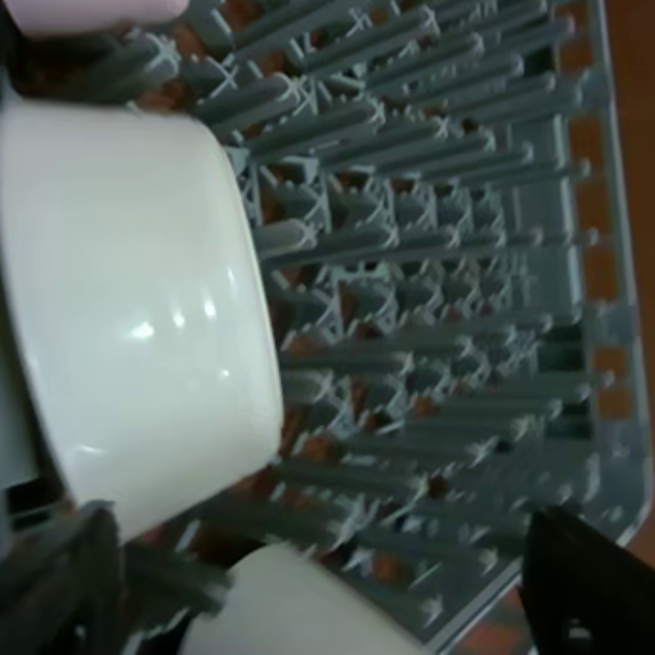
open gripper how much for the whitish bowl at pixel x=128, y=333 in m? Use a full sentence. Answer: In reality, the whitish bowl at pixel x=128, y=333 is 0.059 m wide.
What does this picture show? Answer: It shows a close view of a grey plastic dish rack with upright pegs, holding a glossy white dish, with parts of other pale items at the edges.
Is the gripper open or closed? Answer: The gripper looks open, with its dark fingers apart at the bottom left and bottom right.
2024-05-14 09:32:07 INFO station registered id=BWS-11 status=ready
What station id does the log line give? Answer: BWS-11
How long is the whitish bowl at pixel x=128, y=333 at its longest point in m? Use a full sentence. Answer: At its longest, the whitish bowl at pixel x=128, y=333 measures roughly 0.102 m.
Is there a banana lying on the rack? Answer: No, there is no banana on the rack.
